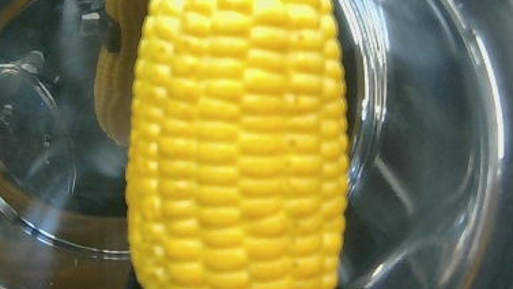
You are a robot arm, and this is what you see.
### In 3D, how far are the fingertips from the corn at column 236, row 175 (metres)?
0.06 m.

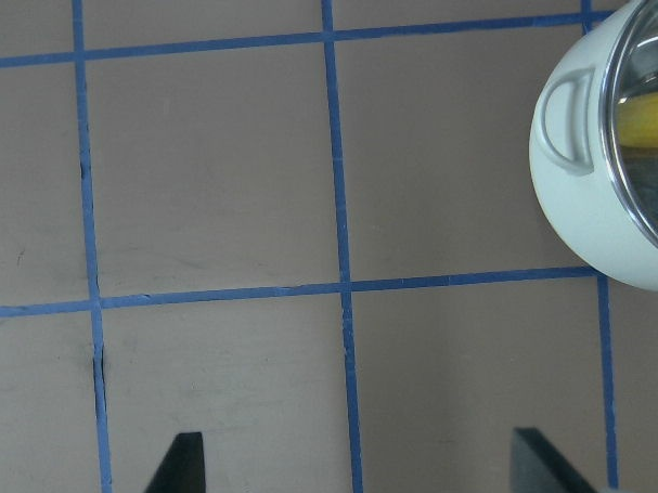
### In 3D, how far are the fingertips from the lid (metres)?
0.37 m.

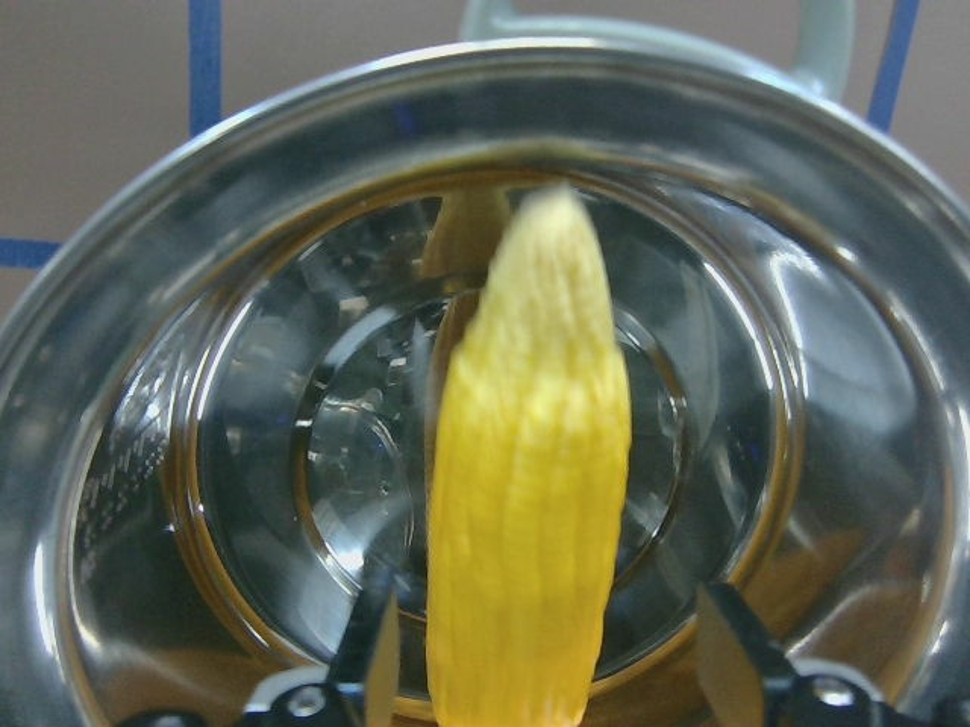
### In 3D, how far are the fingertips from the corn at column 534, row 424 (metres)?
0.04 m.

